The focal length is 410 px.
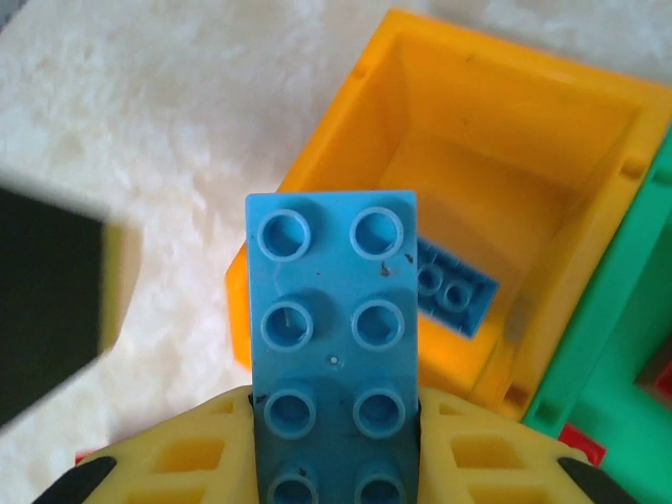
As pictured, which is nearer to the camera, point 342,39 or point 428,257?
point 428,257

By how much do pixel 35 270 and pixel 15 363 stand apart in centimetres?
1.9

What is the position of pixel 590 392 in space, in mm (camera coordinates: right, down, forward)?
(121, 64, 194)

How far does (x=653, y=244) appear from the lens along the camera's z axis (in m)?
0.135

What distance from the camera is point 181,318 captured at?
261 mm

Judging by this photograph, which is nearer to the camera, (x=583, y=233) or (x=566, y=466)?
(x=566, y=466)

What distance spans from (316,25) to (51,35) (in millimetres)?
247

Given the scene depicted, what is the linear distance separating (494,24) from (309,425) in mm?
273

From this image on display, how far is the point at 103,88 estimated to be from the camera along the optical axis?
32.7 centimetres

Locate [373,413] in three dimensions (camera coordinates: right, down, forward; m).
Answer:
(0.007, 0.030, 0.079)

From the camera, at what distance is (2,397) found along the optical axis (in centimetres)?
8.0

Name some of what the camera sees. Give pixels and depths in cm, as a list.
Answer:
- blue brick (334,316): 7.5 cm

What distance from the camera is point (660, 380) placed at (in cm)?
17.0

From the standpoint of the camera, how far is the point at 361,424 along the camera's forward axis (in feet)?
0.240

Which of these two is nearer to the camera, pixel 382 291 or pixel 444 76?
pixel 382 291

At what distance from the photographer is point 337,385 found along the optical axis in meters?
0.076

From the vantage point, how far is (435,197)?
23.5 centimetres

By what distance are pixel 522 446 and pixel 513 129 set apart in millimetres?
174
